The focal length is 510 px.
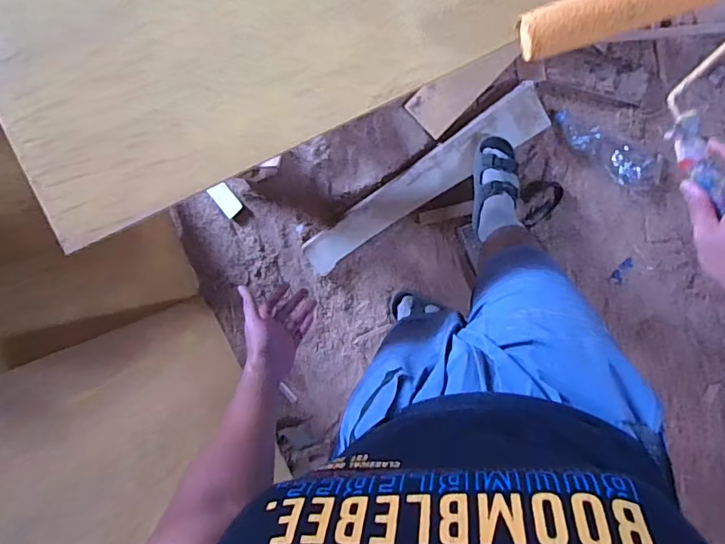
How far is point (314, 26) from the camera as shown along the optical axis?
68.9 cm

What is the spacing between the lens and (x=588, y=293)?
1465mm

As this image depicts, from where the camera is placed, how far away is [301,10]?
68.8cm

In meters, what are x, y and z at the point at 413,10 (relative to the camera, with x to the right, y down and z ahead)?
(0.067, -0.347, 0.673)

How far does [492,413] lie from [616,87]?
1.237m

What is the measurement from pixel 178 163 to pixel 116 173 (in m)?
0.093

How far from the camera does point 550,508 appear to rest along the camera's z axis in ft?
0.830

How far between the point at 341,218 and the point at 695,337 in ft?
3.383

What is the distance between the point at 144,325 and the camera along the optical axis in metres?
1.335

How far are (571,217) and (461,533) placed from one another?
4.354 feet

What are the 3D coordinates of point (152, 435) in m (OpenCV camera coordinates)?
(-0.493, 0.383, 1.193)

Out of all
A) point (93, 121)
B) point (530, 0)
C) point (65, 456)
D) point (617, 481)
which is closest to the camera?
point (617, 481)

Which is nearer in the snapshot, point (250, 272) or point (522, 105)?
point (522, 105)

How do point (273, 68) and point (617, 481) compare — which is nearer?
point (617, 481)

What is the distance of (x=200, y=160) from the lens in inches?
28.84

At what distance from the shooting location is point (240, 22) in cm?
69.5

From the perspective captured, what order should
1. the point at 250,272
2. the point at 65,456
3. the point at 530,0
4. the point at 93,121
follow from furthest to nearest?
1. the point at 250,272
2. the point at 65,456
3. the point at 93,121
4. the point at 530,0

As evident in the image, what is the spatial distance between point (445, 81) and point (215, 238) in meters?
0.783

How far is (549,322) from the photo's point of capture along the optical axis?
0.643 m

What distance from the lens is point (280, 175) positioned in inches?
56.27

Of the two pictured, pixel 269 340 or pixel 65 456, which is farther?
pixel 65 456

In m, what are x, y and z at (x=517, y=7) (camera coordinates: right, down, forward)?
(0.203, -0.347, 0.666)

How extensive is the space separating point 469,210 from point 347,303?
441 millimetres
